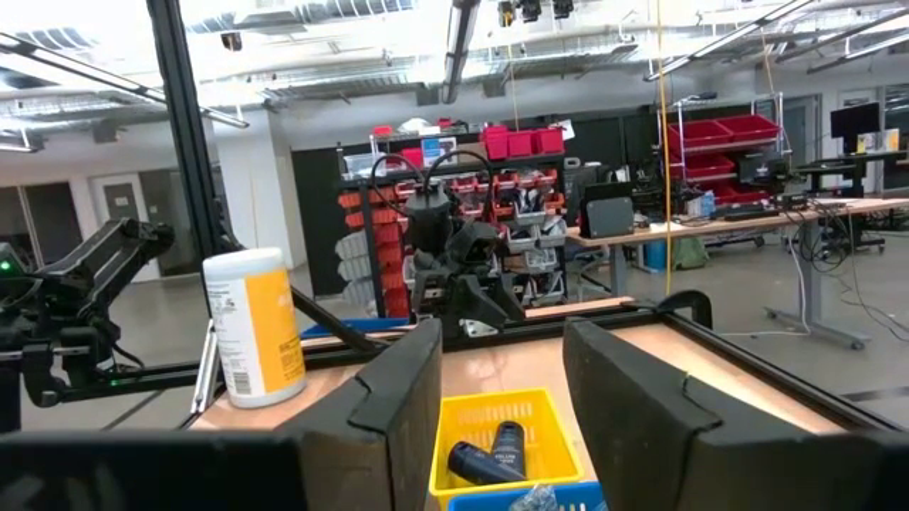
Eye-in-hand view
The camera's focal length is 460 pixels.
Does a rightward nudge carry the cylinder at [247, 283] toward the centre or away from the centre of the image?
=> toward the centre
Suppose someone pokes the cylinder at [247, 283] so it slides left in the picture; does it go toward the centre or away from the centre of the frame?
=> away from the centre
